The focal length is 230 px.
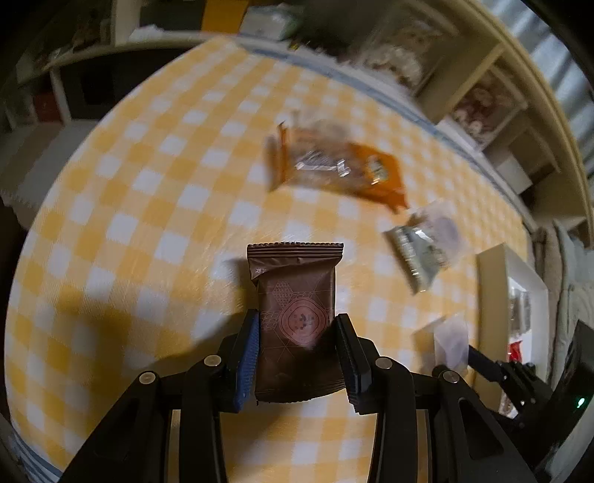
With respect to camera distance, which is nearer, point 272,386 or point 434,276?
point 272,386

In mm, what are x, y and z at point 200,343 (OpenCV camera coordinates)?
(-59, 52, 127)

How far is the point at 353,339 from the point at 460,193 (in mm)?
312

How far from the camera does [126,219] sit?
0.125 meters

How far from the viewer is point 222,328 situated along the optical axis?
0.135 meters

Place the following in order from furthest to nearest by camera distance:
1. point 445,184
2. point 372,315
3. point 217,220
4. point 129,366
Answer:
point 445,184 > point 372,315 > point 217,220 > point 129,366

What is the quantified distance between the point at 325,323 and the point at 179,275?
0.093 m

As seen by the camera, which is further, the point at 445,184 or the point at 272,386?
the point at 445,184

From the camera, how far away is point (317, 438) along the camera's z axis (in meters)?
0.132

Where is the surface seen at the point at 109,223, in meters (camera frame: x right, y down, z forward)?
(-0.128, -0.024, 0.118)

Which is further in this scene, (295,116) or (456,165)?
(456,165)

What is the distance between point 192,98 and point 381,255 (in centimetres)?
23.1

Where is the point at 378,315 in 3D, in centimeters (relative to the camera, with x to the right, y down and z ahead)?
(6.5, 4.6, 17.7)

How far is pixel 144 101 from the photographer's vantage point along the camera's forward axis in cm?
14.1

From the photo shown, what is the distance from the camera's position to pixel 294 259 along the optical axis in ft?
0.400

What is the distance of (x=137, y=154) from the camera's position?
5.35 inches

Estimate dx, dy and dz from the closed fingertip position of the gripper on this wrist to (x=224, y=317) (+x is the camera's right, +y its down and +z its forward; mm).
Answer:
(-45, 2, 7)

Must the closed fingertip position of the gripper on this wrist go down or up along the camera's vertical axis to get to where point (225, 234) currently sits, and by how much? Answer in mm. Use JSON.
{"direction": "up", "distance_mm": 51}

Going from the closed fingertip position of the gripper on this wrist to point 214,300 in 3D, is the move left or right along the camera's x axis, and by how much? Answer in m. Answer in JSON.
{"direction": "left", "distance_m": 0.052}

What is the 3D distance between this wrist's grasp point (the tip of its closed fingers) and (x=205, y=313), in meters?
0.057

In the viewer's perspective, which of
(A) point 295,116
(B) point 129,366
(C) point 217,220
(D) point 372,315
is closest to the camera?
(B) point 129,366

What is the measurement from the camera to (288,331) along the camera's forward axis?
0.367 feet

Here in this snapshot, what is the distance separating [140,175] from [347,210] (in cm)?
17.0

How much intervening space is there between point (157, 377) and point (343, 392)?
5.18 inches

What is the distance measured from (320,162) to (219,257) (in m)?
0.103

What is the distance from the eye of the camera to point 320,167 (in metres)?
0.167

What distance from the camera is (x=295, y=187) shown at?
0.182 meters
